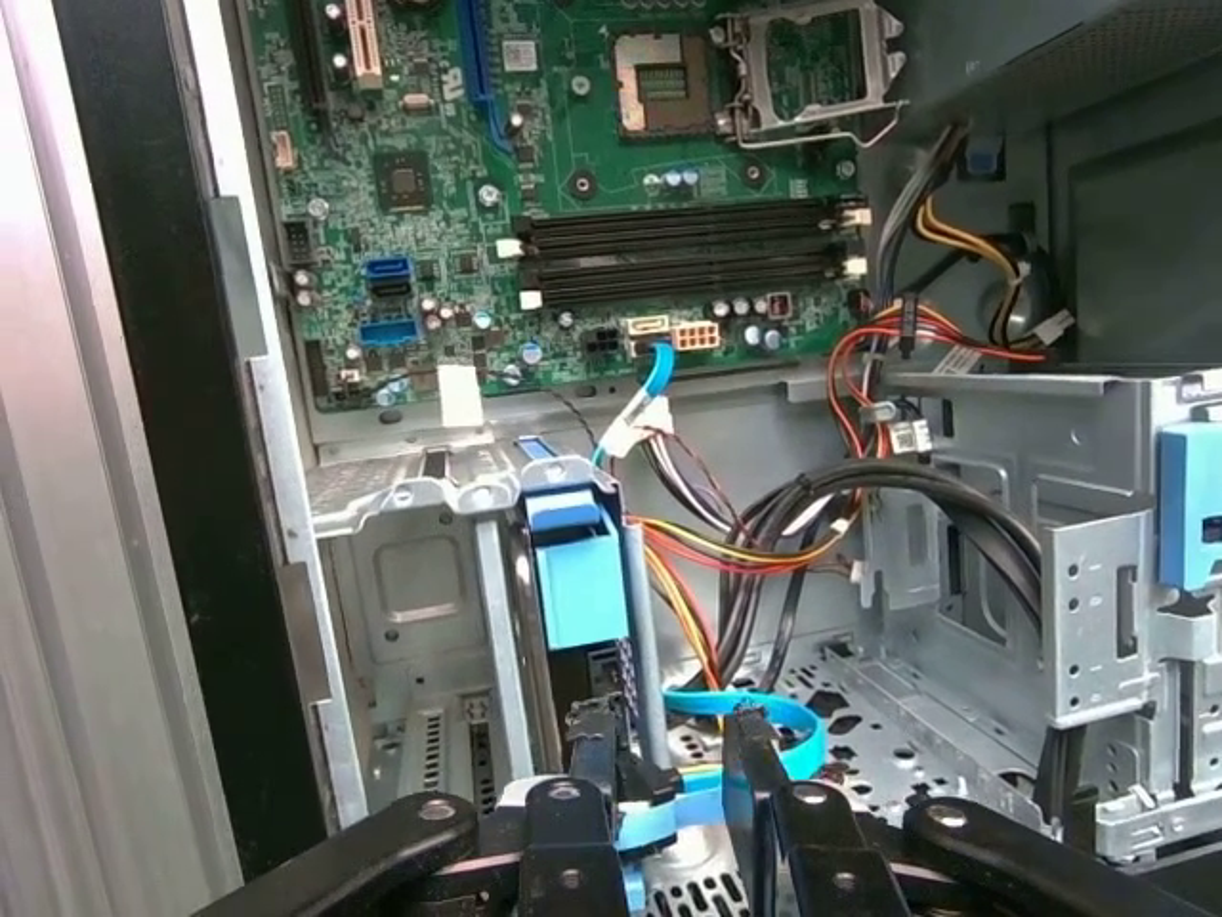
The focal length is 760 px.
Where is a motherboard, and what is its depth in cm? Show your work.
Pixel: (524, 199)
Edges: (278, 207), (854, 148)
Size in pixels = sqrt((854 - 278)^2 + (207 - 148)^2) = 579 px
Real size ≈ 24.4 cm
Depth = focal length * real size / size in pixels = 760 * 24.4 / 579 = 32.0 cm
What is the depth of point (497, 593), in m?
0.19
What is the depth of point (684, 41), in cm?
31.3
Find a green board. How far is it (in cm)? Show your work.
Pixel: (548, 48)
Edges: (281, 207), (850, 144)
Size in pixels = sqrt((850 - 281)^2 + (207 - 144)^2) = 572 px
Real size ≈ 24.1 cm
Depth = focal length * real size / size in pixels = 760 * 24.1 / 572 = 32.0 cm
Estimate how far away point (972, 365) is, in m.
0.32
